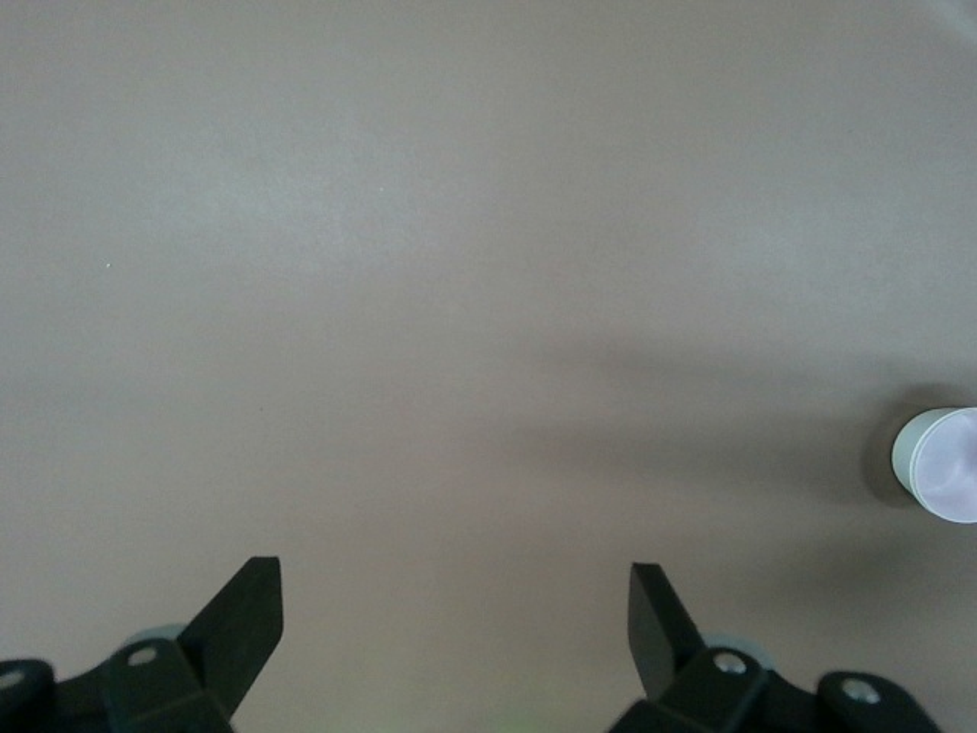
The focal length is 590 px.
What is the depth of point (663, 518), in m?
0.640
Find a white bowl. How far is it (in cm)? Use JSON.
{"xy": [935, 451], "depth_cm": 58.0}
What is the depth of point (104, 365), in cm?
60.5
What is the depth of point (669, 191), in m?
0.591
